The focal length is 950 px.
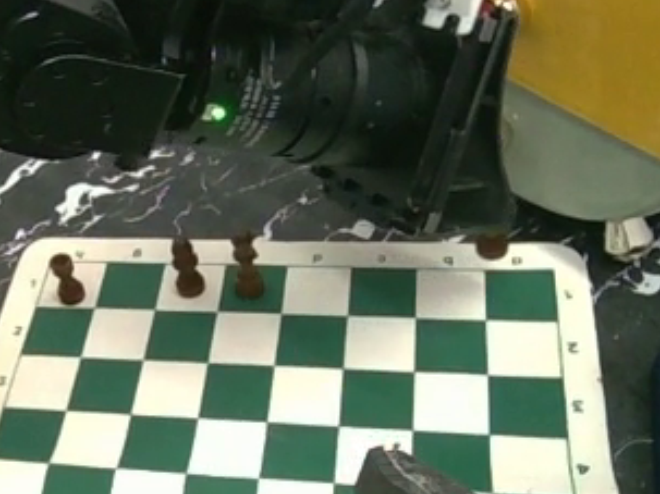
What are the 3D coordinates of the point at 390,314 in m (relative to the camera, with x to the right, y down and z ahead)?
(0.031, 0.039, 0.542)

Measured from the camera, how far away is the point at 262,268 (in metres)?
0.568

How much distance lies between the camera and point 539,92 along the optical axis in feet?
1.690

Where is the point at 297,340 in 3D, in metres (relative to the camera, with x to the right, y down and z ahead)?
(-0.020, 0.052, 0.530)

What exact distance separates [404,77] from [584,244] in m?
0.219

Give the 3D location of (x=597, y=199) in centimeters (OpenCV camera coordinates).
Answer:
(13.4, -2.3, 53.2)

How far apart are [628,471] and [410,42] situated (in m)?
0.228

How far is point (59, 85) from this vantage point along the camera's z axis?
309 mm

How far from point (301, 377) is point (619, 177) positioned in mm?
187

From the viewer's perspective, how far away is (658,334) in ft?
1.750

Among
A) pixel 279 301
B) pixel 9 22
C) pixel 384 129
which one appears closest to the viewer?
pixel 9 22

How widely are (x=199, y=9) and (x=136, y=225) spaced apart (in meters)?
0.280

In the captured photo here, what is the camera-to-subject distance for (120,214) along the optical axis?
60.4 cm

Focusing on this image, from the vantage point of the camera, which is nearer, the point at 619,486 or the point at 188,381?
the point at 619,486

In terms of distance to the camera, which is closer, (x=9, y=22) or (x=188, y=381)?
(x=9, y=22)

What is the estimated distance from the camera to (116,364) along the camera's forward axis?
0.520m

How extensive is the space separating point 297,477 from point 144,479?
7.7 centimetres

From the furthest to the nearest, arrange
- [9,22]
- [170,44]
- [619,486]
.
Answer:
[619,486] > [170,44] > [9,22]

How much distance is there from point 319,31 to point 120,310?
249 mm

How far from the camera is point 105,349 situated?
1.727 feet

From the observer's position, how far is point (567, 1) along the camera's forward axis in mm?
476

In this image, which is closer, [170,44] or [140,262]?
[170,44]

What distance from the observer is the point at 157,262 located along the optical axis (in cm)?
57.3
